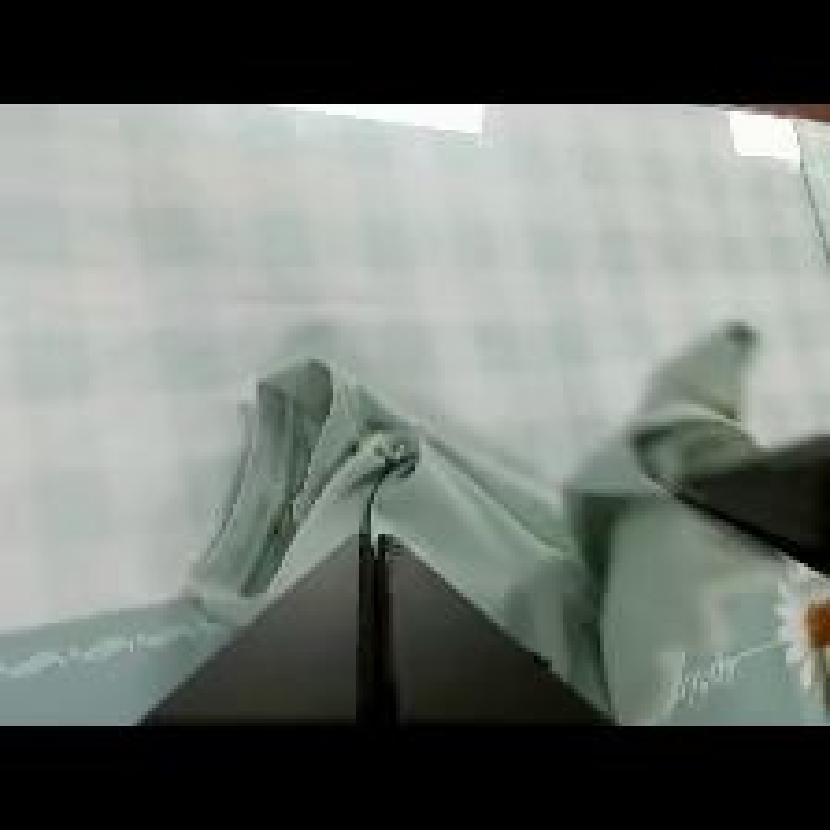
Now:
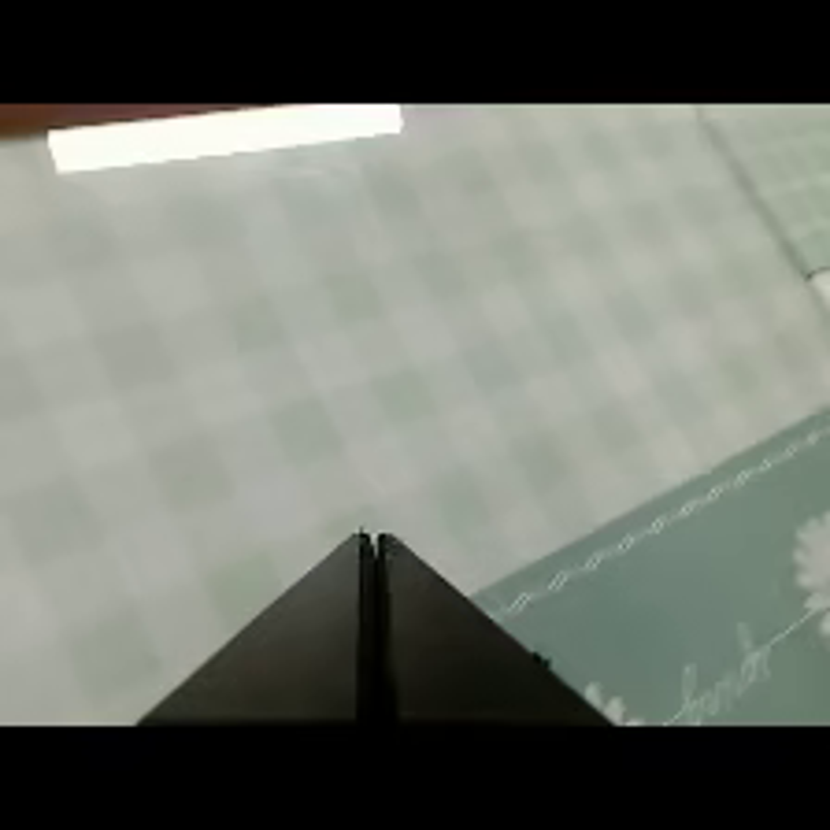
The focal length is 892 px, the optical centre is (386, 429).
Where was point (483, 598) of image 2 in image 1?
[513, 543]
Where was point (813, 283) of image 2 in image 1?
out of view
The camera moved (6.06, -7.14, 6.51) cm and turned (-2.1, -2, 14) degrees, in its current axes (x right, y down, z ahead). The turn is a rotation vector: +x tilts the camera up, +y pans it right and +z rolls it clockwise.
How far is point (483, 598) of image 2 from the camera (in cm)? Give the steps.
Same point in image 1: (513, 543)
Lens distortion: small
With the camera's turn undone = (513, 543) rotated by (2.1, 2, -14) degrees = (564, 473)
Shift in y = 473 - 598 = -125 px
Pixels from centre = 473 - 429 = 44 px
Depth = (focal length * move down - pixels from centre * move ahead) / shift = (892 * (-7.14) - 44 * 6.51) / (-125) = (-6368.88 - 286.44) / (-125) = -6655.32 / (-125) = 53.2 cm
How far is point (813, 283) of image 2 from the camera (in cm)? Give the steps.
Same point in image 1: out of view, so can't triangulate
Estimated depth ≈ 76.8 cm
